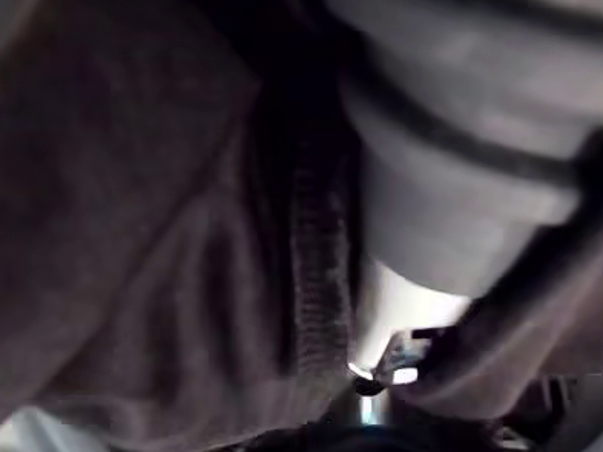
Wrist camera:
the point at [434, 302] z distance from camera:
6.8 cm.
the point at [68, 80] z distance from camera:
6.4 cm.
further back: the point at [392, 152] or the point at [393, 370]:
The point at [393, 370].
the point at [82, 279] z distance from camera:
7.0 cm.
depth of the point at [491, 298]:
6.6 cm.
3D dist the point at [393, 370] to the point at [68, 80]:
6.5 cm.
